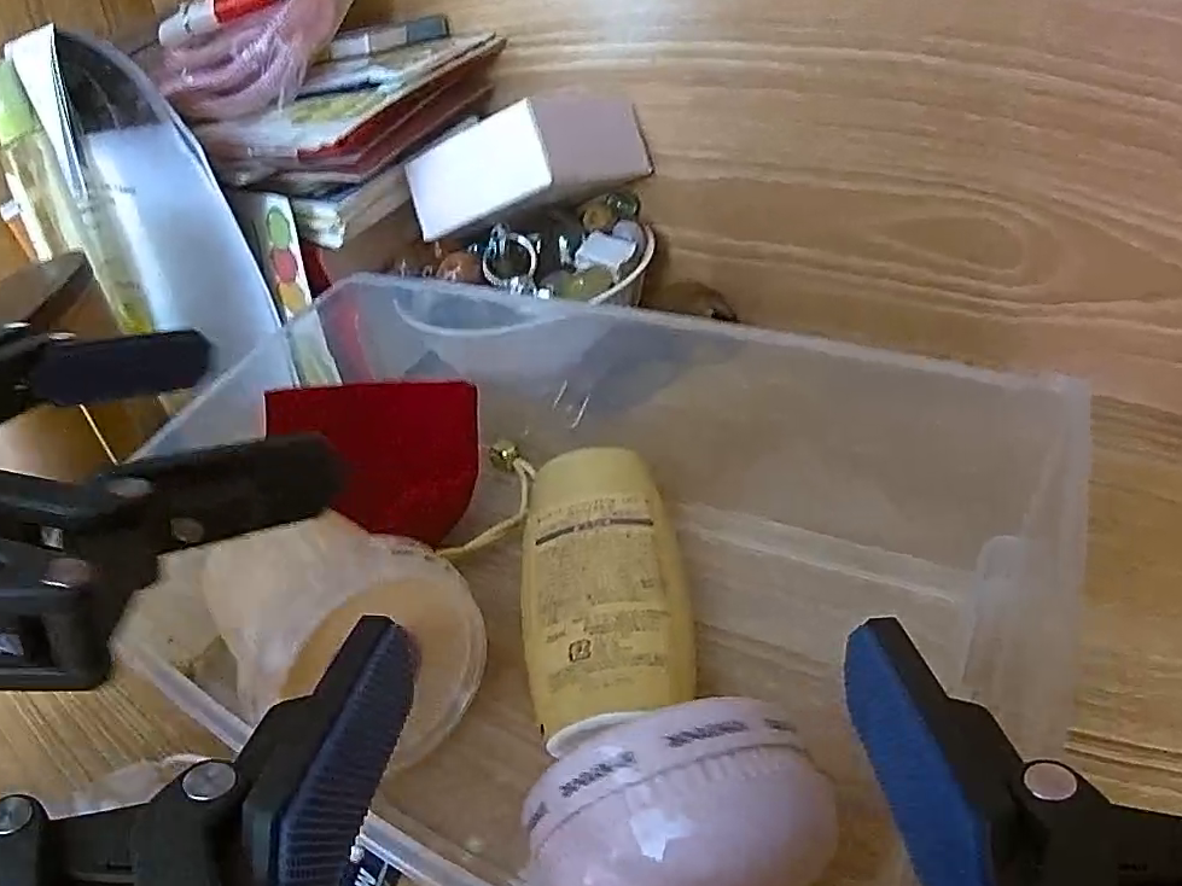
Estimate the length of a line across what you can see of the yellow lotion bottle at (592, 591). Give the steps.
Physical size ≈ 4.7 cm
Edges: (520, 604), (685, 575)
Size in pixels = sqrt((685 - 520)^2 + (604 - 575)^2) = 168 px
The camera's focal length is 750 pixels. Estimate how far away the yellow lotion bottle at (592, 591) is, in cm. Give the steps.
Distance from the camera = focal length * physical size / size in pixels = 750 * 4.7 / 168 = 21.0 cm
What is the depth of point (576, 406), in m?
0.260
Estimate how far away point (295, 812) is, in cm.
6.8
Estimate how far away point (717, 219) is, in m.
0.310
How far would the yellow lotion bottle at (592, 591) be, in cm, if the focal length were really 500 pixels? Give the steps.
Distance from the camera = focal length * physical size / size in pixels = 500 * 4.7 / 168 = 14.0 cm
